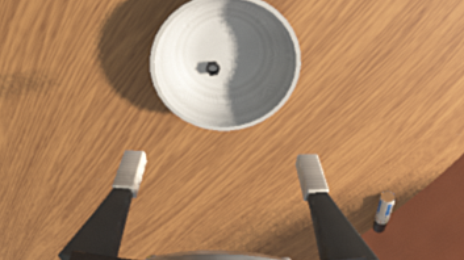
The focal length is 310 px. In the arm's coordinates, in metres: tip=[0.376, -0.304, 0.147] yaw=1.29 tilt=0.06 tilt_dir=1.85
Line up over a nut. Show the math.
Nut: pixel (213, 72)
Where the gripper would land: (215, 66)
Gap right in the picture ≈ -0.001 m
Gap up in the picture ≈ -0.007 m
Picture right, in the arm's axes = (cos(yaw), sin(yaw)) = (cos(1.29), sin(1.29)) = (0.277, 0.961)
Picture up, in the arm's axes = (-sin(yaw), cos(yaw)) = (-0.961, 0.277)
Move = gap right · picture right + gap up · picture up = -0.001 · (0.277, 0.961) + (-0.007) · (-0.961, 0.277) = (0.006, -0.003) m
New position = tip + move = (0.376, -0.304) + (0.006, -0.003) = (0.382, -0.307) m
Length of the move = √(0.006² + (-0.003)²) = 0.007 m
Lined up before the move (within 0.02 m)? 0.007 < 0.02, so yes
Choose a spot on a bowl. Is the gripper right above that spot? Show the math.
Bowl: pixel (239, 53)
Where the gripper would land: (215, 66)
Gap right in the picture ≈ 0.018 m
Gap up in the picture ≈ 0.008 m
Picture right, in the arm's axes = (cos(yaw), sin(yaw)) = (cos(1.29), sin(1.29)) = (0.277, 0.961)
Picture up, in the arm's axes = (-sin(yaw), cos(yaw)) = (-0.961, 0.277)
Move = gap right · picture right + gap up · picture up = 0.018 · (0.277, 0.961) + 0.008 · (-0.961, 0.277) = (-0.003, 0.020) m
New position = tip + move = (0.376, -0.304) + (-0.003, 0.020) = (0.373, -0.284) m
Length of the move = √((-0.003)² + 0.020²) = 0.02022 m
Lined up (within 0.02 m)? 0.02022 ≥ 0.02, so no
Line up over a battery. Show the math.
Battery: pixel (383, 212)
Where the gripper would land: (215, 66)
Gap right in the picture ≈ 0.201 m
Gap up in the picture ≈ -0.182 m
Picture right, in the arm's axes = (cos(yaw), sin(yaw)) = (cos(1.29), sin(1.29)) = (0.277, 0.961)
Picture up, in the arm's axes = (-sin(yaw), cos(yaw)) = (-0.961, 0.277)
Move = gap right · picture right + gap up · picture up = 0.201 · (0.277, 0.961) + (-0.182) · (-0.961, 0.277) = (0.231, 0.143) m
New position = tip + move = (0.376, -0.304) + (0.231, 0.143) = (0.607, -0.161) m
Length of the move = √(0.231² + 0.143²) = 0.272 m
Lined up before the move (within 0.02 m)? 0.272 ≥ 0.02, so no
